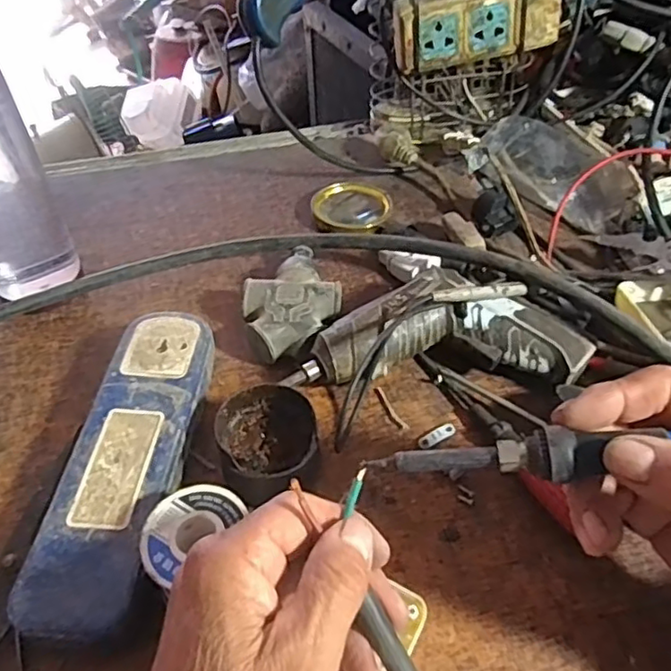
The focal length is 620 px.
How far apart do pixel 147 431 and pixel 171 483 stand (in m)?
0.036

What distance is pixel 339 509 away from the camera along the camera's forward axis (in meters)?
0.267

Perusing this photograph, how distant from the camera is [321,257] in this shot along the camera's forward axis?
496mm

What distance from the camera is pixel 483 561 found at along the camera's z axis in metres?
0.337

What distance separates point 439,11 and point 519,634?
44.6 cm

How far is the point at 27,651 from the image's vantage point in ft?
0.978

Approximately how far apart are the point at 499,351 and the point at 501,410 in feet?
0.125

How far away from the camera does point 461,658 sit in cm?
30.5

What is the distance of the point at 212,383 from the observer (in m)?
0.414

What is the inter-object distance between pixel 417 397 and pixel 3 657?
267 mm

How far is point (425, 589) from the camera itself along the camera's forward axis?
0.327m

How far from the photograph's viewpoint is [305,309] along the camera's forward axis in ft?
1.380

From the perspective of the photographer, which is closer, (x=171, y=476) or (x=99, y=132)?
(x=171, y=476)

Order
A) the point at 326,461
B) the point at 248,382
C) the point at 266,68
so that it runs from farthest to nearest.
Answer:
the point at 266,68, the point at 248,382, the point at 326,461

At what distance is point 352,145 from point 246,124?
137.5 cm

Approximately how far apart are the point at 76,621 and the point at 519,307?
0.306 meters

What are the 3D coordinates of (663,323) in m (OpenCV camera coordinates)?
(0.218, -0.008, 0.423)

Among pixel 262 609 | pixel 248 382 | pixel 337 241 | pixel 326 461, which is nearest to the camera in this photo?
pixel 262 609

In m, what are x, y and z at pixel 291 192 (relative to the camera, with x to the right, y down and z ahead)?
(-0.040, -0.130, 0.561)

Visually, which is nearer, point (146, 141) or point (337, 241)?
point (337, 241)

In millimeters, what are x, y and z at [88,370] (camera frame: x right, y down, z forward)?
(-172, 24, 426)

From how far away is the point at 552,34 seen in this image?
0.520 meters

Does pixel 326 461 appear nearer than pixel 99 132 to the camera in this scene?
Yes
